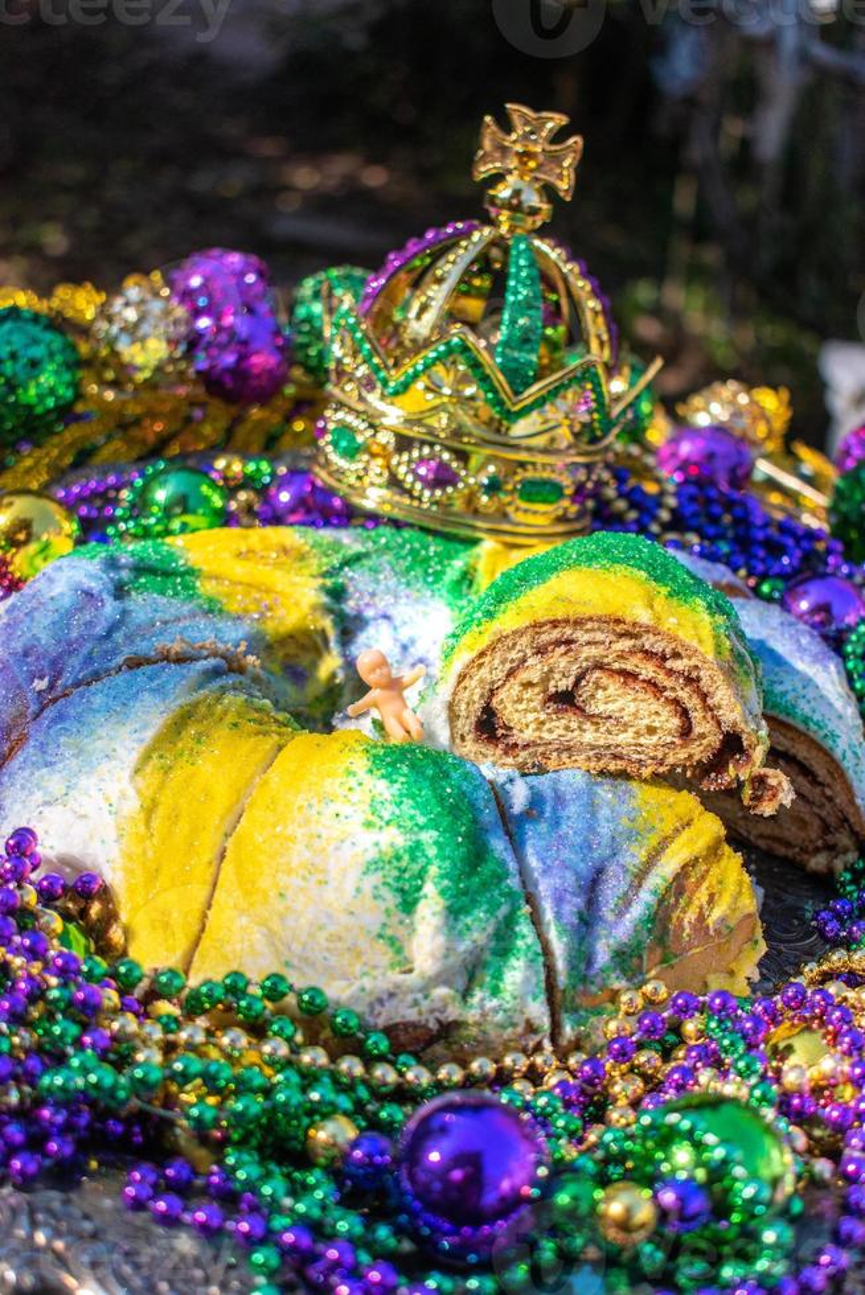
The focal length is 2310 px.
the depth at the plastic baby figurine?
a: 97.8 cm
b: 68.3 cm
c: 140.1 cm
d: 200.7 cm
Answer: b: 68.3 cm
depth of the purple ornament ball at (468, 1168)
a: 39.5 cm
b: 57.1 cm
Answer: b: 57.1 cm
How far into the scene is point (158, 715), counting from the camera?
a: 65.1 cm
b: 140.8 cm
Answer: a: 65.1 cm
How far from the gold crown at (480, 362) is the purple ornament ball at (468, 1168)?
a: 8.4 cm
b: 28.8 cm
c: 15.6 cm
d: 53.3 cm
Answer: b: 28.8 cm
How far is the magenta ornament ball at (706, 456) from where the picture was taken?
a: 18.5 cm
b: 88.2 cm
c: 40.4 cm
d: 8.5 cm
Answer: b: 88.2 cm
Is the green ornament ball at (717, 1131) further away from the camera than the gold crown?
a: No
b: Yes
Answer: a: No
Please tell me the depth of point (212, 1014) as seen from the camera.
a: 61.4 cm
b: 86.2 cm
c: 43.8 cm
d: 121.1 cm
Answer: a: 61.4 cm
